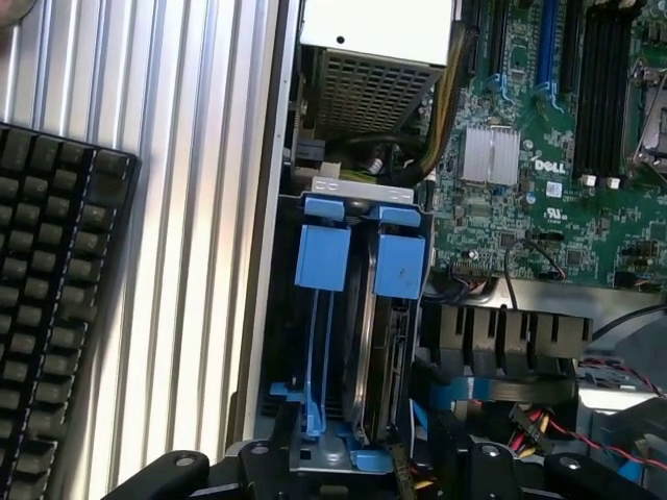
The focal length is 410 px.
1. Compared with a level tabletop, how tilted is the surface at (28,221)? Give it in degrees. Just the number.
5
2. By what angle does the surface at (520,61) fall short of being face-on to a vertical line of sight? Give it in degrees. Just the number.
4
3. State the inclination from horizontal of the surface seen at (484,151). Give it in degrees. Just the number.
3
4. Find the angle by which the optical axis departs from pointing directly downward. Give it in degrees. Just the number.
7
